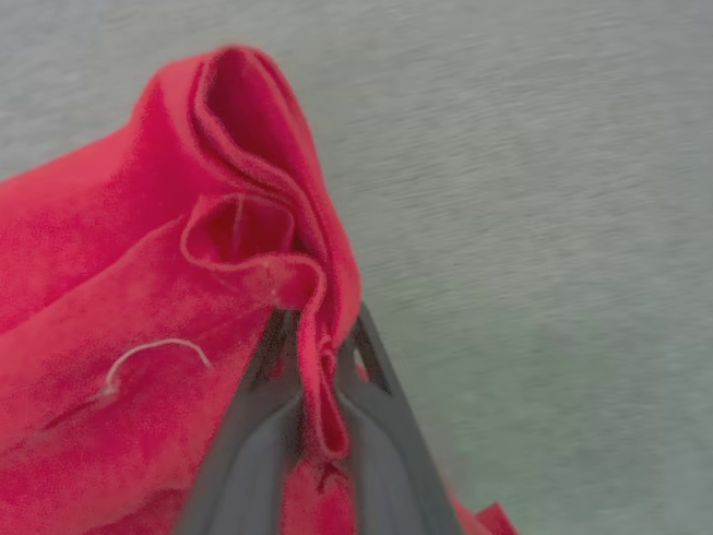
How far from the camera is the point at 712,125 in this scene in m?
0.19

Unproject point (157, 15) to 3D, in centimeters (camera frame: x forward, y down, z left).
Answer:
(18.2, -9.1, 7.2)

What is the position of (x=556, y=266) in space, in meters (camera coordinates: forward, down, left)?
(0.178, -0.001, -0.063)

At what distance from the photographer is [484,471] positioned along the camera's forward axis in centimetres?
16.3

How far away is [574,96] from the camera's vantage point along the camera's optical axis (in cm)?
19.1

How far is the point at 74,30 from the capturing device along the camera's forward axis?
0.18 meters

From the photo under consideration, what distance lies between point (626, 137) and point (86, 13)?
19.6cm

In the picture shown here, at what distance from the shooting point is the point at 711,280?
179 mm

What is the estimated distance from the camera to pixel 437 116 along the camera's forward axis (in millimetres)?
183

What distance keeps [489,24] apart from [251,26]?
0.285 feet

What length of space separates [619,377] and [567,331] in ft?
0.06

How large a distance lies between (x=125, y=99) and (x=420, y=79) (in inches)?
4.00

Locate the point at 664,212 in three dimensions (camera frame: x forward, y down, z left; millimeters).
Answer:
(183, -18, -100)

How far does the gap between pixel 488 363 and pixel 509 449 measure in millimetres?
25

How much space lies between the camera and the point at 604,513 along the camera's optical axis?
0.16 metres

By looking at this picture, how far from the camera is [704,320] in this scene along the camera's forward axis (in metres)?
0.18

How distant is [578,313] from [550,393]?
26 mm

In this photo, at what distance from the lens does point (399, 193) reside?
17.6 centimetres
